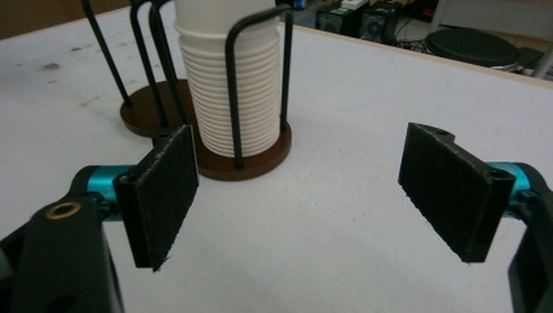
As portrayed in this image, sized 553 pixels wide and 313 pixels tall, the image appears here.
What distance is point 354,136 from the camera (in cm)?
29.0

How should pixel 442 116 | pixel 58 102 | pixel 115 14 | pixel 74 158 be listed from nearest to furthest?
pixel 74 158, pixel 442 116, pixel 58 102, pixel 115 14

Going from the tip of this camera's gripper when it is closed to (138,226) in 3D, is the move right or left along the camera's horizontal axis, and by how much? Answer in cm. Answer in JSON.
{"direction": "left", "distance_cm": 4.4}

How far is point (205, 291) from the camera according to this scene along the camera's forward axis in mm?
177

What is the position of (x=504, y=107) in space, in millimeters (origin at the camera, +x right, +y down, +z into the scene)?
(266, -57, 328)

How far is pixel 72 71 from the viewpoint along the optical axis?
0.407m

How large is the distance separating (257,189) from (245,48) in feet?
0.365

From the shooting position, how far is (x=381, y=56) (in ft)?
1.426

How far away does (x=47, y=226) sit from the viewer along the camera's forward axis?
0.198 feet

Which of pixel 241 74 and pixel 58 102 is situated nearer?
pixel 241 74

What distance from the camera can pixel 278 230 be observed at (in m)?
0.210

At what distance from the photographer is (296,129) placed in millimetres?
299

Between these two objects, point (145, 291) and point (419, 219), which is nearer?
point (145, 291)

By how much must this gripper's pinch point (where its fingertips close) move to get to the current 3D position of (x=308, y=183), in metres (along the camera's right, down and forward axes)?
(0.019, 0.017, 0.131)

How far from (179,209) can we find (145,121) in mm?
230

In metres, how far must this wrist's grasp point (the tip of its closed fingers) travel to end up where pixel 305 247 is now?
0.105

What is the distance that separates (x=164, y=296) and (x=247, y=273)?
52 mm

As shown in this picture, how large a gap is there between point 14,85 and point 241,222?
389 millimetres

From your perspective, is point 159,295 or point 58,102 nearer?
point 159,295

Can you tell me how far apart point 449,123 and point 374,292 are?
0.218m

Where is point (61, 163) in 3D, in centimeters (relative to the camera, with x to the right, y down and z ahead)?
(-20.0, 0.7, 26.3)

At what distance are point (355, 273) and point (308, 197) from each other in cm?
6.9

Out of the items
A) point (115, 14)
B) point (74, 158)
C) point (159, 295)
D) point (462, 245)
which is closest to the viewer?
point (462, 245)

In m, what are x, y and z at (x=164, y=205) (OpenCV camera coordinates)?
(-0.032, 0.014, 0.083)

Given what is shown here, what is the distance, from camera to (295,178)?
248 millimetres

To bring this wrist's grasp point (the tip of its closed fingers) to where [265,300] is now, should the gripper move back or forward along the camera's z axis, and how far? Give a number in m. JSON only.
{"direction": "forward", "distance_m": 0.060}

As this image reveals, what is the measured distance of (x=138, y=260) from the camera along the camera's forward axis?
0.076m
